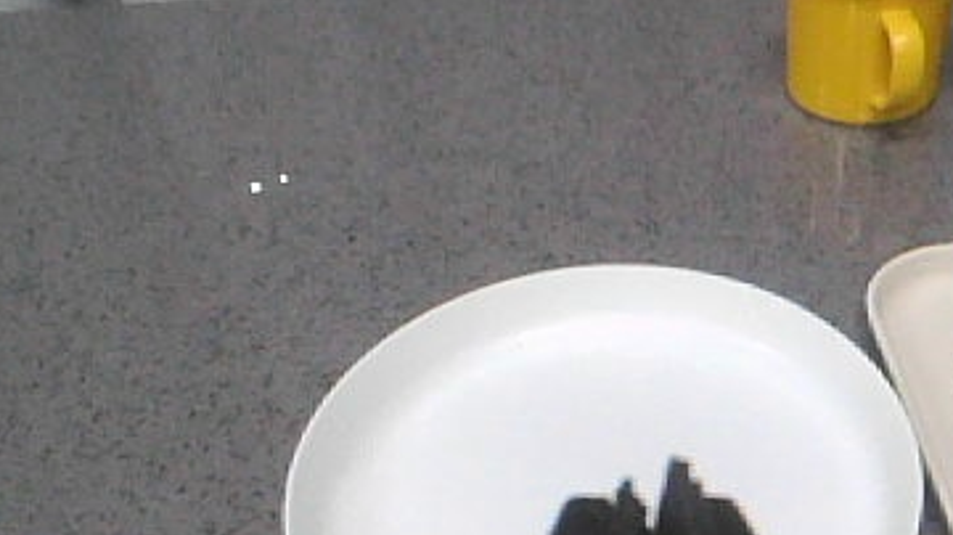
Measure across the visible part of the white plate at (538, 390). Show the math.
True size ~ 18.4 cm
Edges: (288, 510), (910, 429)
Size in pixels = sqrt((910 - 288)**2 + (510 - 429)**2) = 627 px
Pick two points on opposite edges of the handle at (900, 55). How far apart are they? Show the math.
True size ~ 3.8 cm
Edges: (896, 106), (905, 11)
Size in pixels = sqrt((905 - 896)**2 + (106 - 11)**2) = 95 px
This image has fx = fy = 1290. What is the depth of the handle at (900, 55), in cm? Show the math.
Depth = focal length * true size / size in pixels = 1290 * 3.8 / 95 = 51.6 cm
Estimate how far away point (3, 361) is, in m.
0.458
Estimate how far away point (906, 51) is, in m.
0.510
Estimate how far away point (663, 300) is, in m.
0.454
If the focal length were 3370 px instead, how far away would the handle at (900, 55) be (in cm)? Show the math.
Depth = focal length * true size / size in pixels = 3370 * 3.8 / 95 = 134.8 cm
